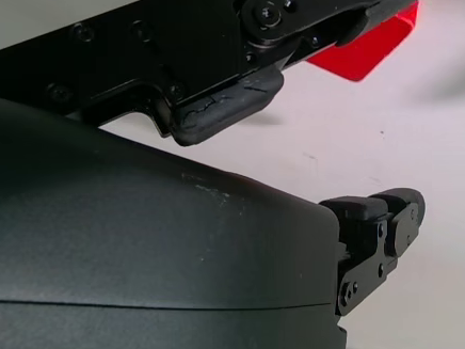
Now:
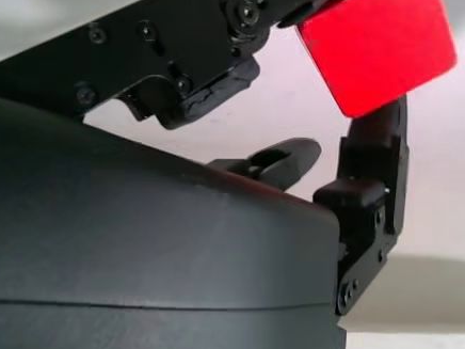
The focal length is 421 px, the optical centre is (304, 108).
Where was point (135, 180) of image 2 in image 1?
on the gripper
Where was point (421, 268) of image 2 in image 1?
out of view
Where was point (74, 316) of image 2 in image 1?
on the gripper
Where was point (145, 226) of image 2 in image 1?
on the gripper
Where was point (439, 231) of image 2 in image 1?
out of view
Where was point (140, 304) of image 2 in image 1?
on the gripper
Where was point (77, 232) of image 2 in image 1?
on the gripper
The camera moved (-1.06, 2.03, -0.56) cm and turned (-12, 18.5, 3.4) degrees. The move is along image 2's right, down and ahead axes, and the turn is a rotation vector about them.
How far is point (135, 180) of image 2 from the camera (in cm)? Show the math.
Same point in image 1: it moves with the camera, so can't triangulate
Estimated depth: about 6.1 cm
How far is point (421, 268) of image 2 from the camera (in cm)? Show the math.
Same point in image 1: out of view, so can't triangulate
Estimated depth: about 80.0 cm
